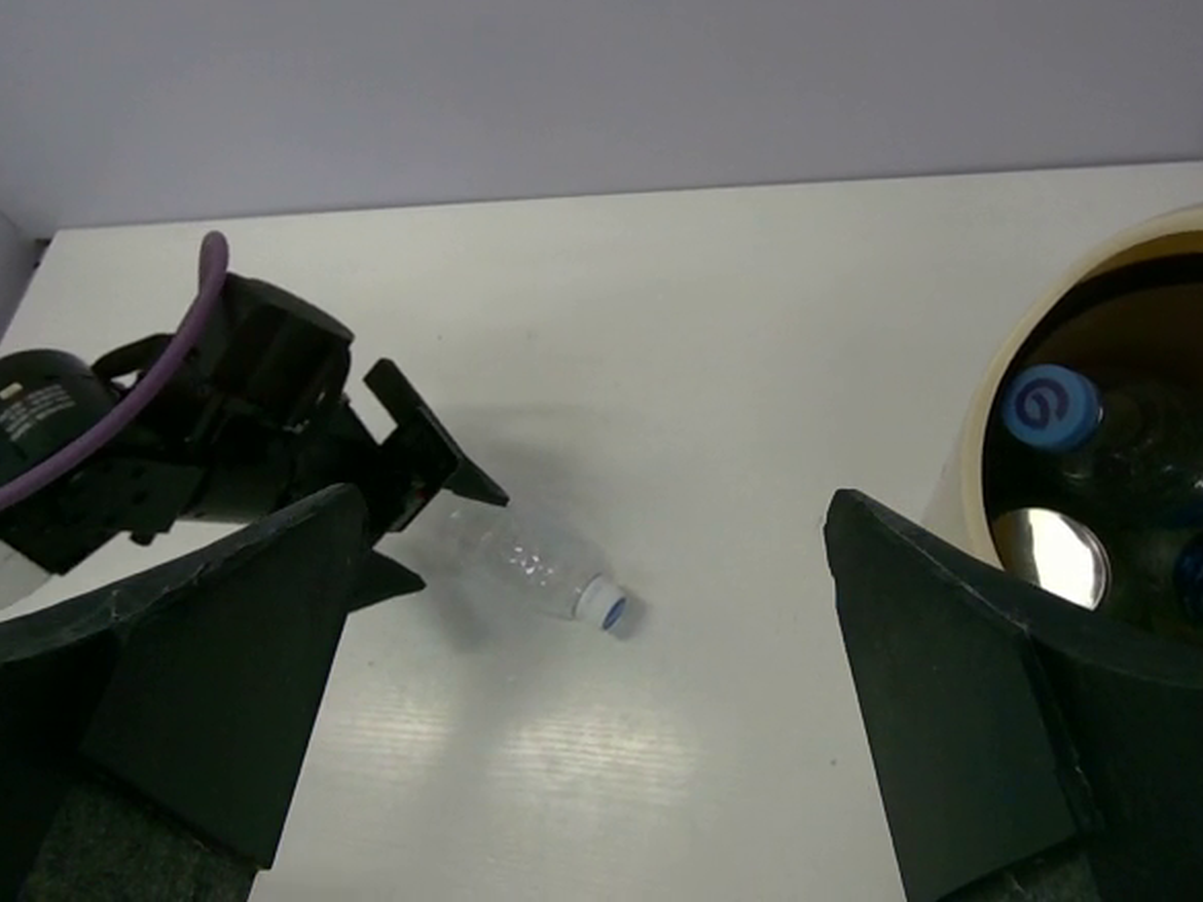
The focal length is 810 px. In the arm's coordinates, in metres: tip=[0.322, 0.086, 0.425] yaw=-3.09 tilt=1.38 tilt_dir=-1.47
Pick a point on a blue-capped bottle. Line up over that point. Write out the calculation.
Blue-capped bottle: pixel (1142, 451)
Spot straight below the gripper: (770, 744)
Gap right in the image ≈ 0.172 m
Gap up in the image ≈ 0.085 m
Image right, in the arm's axes = (cos(yaw), sin(yaw)) = (cos(-3.09), sin(-3.09)) = (-0.999, -0.052)
Image up, in the arm's axes = (-sin(yaw), cos(yaw)) = (0.052, -0.999)
Move = gap right × image right + gap up × image up = 0.172 × (-0.999, -0.052) + 0.085 × (0.052, -0.999) = (-0.167, -0.094) m
Goal = tip + move = (0.322, 0.086) + (-0.167, -0.094) = (0.155, -0.008) m
Distance to move = √((-0.167)² + (-0.094)²) = 0.192 m
Lined up before the move (within 0.02 m)? 0.192 ≥ 0.02, so no
